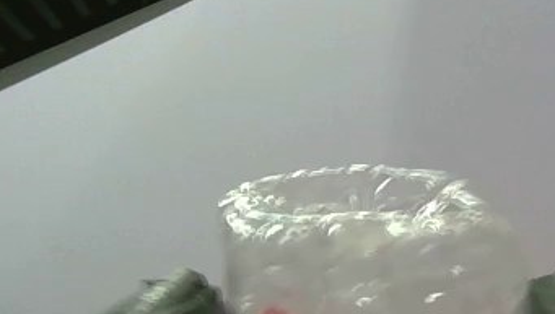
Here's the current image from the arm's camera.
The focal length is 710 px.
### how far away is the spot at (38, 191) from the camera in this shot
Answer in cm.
approximately 86.3 centimeters

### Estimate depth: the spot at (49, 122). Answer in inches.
approximately 34.4 inches

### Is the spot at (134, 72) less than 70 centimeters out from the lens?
nope

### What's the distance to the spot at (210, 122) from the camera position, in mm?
approximately 873 millimeters

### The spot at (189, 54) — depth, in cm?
approximately 88.2 centimeters

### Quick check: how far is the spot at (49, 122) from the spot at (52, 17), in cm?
approximately 318.3 centimeters

